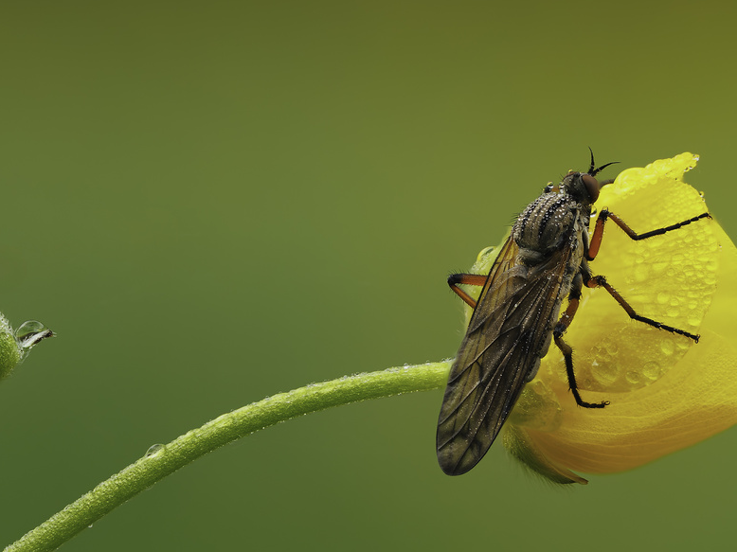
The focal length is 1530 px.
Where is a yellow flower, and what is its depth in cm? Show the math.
Pixel: (638, 352)
Edges: (581, 481), (694, 156)
Span in the image = √((694 - 581)² + (481 - 156)²) = 344 px
Physical span ≈ 1.3 cm
Distance from the camera = focal length · physical span / span in the image = 1530 · 1.3 / 344 = 5.8 cm
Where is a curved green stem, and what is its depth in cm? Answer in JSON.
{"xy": [126, 490], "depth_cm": 5.3}
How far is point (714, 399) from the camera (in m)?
0.058
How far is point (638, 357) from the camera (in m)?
0.058
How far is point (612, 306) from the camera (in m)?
0.060
